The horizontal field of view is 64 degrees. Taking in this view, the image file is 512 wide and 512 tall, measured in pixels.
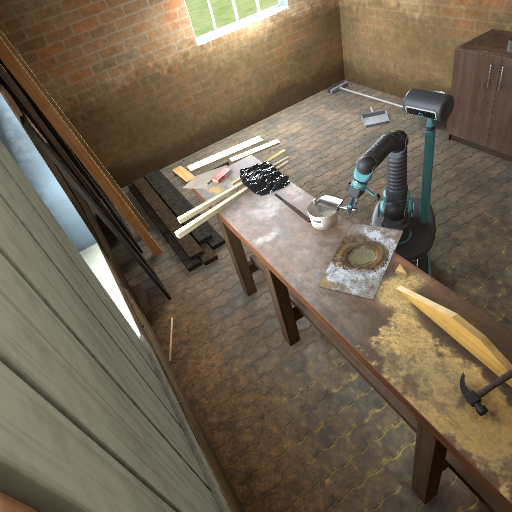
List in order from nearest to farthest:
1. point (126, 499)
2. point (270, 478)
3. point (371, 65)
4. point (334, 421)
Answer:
point (126, 499)
point (270, 478)
point (334, 421)
point (371, 65)

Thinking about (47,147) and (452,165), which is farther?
(452,165)

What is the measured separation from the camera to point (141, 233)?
3.245 meters

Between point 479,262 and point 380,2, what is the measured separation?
116.01 inches

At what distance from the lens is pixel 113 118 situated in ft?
13.143

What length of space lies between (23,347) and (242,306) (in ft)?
8.097

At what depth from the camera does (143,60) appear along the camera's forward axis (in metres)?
3.877

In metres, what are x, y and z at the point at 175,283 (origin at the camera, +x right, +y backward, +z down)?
(-0.614, -3.146, 0.210)

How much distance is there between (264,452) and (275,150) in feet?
9.916

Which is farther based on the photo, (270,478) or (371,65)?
(371,65)

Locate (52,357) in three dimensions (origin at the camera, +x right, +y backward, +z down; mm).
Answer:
(-218, -441, 109)

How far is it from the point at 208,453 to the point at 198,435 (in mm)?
85

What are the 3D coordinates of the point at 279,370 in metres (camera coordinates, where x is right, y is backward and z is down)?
(0.137, -2.413, 0.670)

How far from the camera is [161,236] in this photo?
362.6 centimetres

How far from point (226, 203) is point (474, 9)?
2770 mm

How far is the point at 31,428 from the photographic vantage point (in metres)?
0.311

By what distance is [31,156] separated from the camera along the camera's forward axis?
6.630 ft

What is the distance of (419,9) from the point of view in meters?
3.764

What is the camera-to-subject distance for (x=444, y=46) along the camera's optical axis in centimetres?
373.3

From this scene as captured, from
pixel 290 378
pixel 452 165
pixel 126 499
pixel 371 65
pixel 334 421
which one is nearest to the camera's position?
pixel 126 499

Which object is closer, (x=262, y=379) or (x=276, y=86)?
(x=262, y=379)

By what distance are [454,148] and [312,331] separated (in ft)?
7.341

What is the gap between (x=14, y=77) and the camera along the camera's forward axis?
8.001ft
